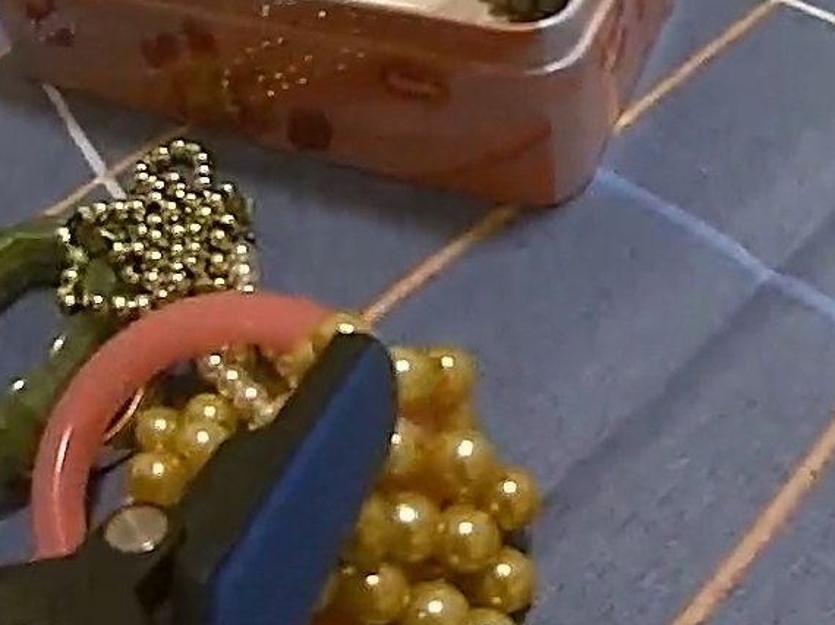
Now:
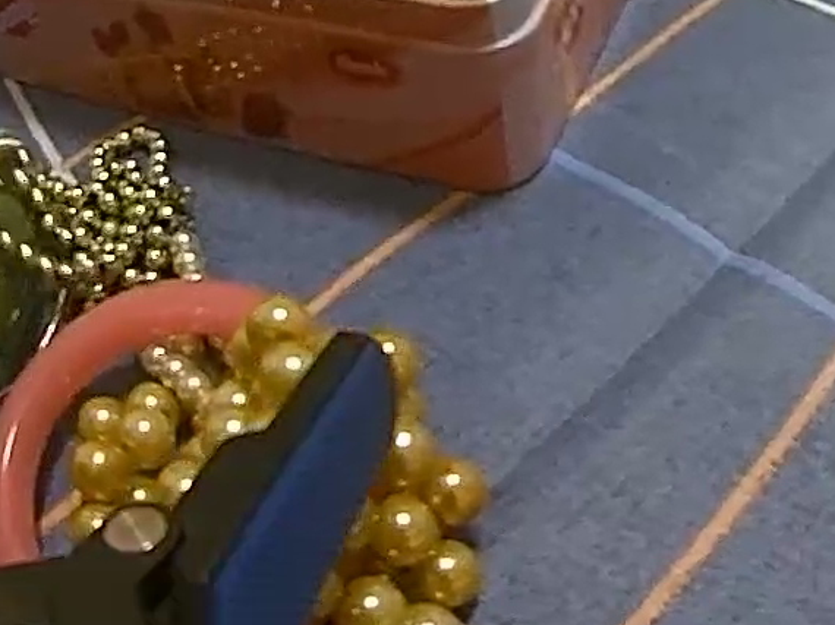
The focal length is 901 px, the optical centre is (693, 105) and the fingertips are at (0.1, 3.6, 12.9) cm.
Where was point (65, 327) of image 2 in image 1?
[114, 337]
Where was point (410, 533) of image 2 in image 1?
[473, 541]
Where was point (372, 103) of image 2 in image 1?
[419, 119]
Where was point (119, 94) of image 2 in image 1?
[164, 104]
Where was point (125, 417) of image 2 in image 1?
[183, 428]
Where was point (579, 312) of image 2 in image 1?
[622, 329]
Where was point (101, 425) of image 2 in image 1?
[159, 435]
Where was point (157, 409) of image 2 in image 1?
[215, 419]
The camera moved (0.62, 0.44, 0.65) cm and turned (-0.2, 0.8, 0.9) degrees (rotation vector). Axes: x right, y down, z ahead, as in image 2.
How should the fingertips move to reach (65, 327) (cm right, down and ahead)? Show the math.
Same point in image 1: (114, 337)
Lens distortion: too large to triangulate
Estimated depth ≈ 14.7 cm
Right of the camera ≈ -12.8 cm
Down from the camera ≈ 4.5 cm
Offset = (right, down, depth) - fingertips = (-12.8, 4.5, 14.7) - (0.1, 3.6, 12.9) = (-12.9, 0.9, 1.8) cm
Would closing now pinch that exact spot? no
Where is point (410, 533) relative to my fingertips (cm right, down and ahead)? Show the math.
Same point in image 1: (473, 541)
Lens distortion: too large to triangulate
Estimated depth ≈ 11.5 cm
Right of the camera ≈ -4.1 cm
Down from the camera ≈ 6.2 cm
Offset = (right, down, depth) - fingertips = (-4.1, 6.2, 11.5) - (0.1, 3.6, 12.9) = (-4.2, 2.6, -1.4) cm
Would closing now pinch that exact spot? no
